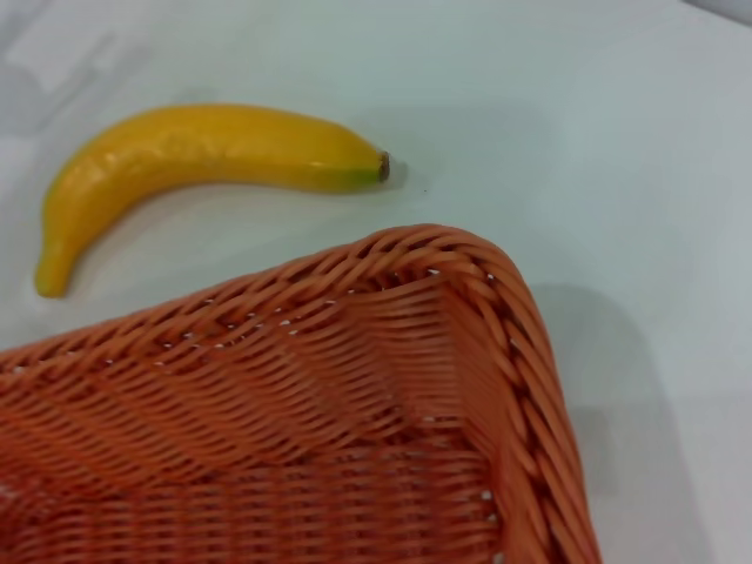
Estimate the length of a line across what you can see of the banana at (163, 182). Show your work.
Physical size: about 15.8 cm
Endpoints: (42, 225), (334, 123)
Size in the image = sqrt((334 - 42)^2 + (225 - 123)^2) = 309 px
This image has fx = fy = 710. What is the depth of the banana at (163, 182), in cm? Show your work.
Distance = focal length * physical size / size in the image = 710 * 15.8 / 309 = 36.3 cm
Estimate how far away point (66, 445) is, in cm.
29.0
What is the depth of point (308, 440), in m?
0.297
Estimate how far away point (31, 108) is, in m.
0.436
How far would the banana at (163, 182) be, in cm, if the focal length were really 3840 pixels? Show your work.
Distance = focal length * physical size / size in the image = 3840 * 15.8 / 309 = 196.3 cm
